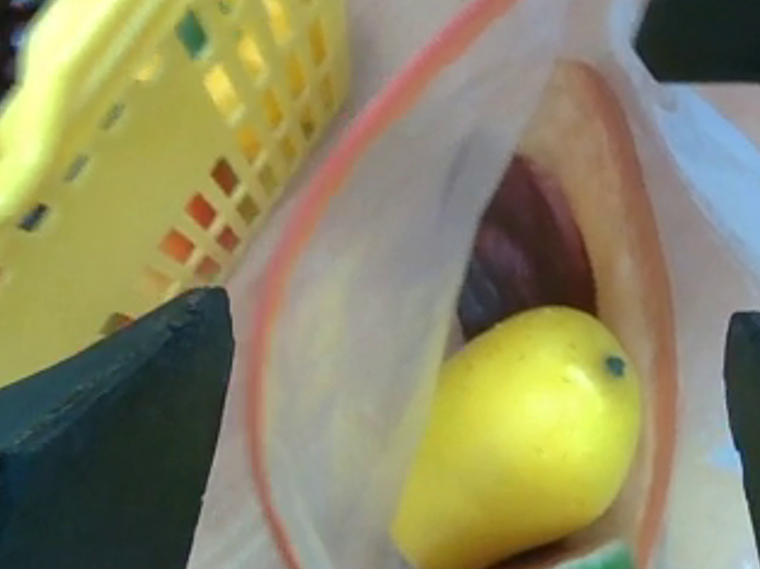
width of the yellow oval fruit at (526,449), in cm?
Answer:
around 6 cm
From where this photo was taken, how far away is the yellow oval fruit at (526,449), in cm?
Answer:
around 27 cm
